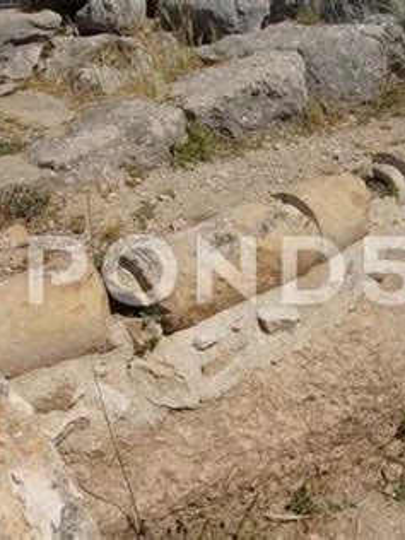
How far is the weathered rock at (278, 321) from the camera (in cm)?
327.0
